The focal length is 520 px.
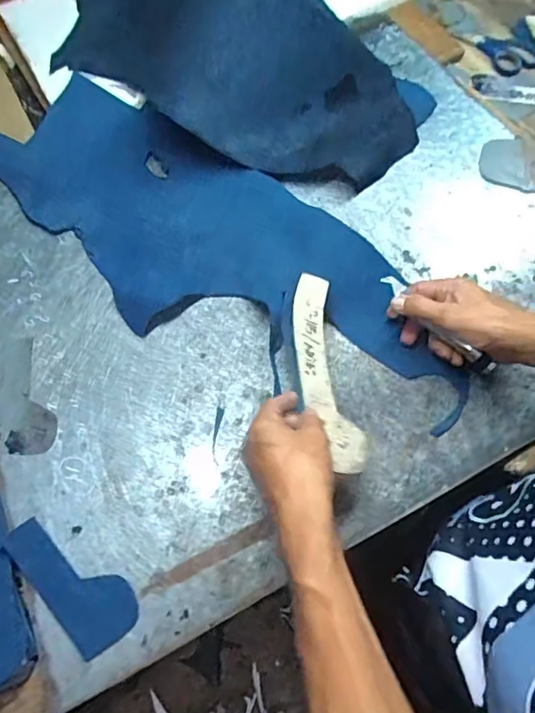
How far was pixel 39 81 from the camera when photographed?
2.530 feet

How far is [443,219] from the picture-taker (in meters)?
0.649

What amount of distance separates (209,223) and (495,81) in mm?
504

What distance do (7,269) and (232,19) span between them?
401mm

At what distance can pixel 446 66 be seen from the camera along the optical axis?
0.771 meters

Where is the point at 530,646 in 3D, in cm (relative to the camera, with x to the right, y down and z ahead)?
(13.9, 15.3, 27.7)

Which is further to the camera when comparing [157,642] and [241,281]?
[241,281]

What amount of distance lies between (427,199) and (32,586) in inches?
24.48

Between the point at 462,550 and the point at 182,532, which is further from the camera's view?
the point at 182,532

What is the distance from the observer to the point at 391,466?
0.514 meters

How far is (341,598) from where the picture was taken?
32.9cm

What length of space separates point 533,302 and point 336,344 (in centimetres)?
23.1

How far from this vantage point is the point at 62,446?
1.746 ft

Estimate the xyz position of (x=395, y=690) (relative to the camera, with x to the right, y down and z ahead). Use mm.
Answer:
(76, 197, 308)

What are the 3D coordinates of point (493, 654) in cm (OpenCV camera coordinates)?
(12.9, 17.0, 29.9)

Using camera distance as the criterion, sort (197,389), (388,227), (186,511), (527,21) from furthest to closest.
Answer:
(527,21) > (388,227) > (197,389) > (186,511)

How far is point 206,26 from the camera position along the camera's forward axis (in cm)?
61.2

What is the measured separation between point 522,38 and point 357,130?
36.2 cm

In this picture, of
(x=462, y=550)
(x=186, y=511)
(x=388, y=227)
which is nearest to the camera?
(x=462, y=550)

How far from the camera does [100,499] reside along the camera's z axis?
50.9 centimetres

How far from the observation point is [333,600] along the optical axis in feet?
1.062

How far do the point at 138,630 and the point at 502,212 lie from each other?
0.621 metres

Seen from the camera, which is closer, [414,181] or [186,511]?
[186,511]
